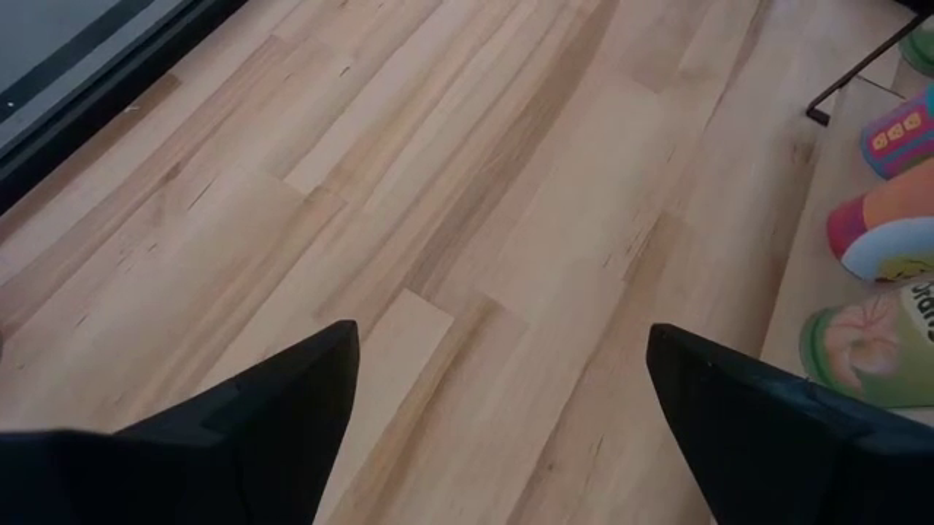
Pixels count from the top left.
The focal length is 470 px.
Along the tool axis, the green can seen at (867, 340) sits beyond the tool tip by 14 centimetres.
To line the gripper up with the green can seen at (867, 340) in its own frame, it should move 21 centimetres to the right and 7 centimetres down.
